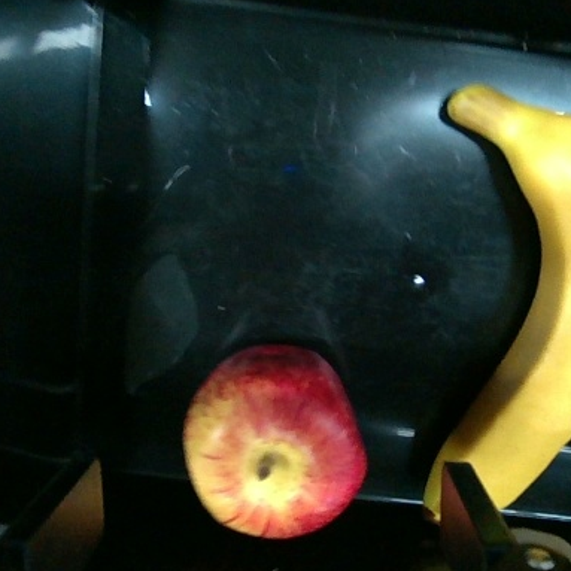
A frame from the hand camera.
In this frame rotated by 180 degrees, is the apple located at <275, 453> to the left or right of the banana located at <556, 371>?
right
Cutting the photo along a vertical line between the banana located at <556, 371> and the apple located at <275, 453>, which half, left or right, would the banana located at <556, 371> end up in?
right
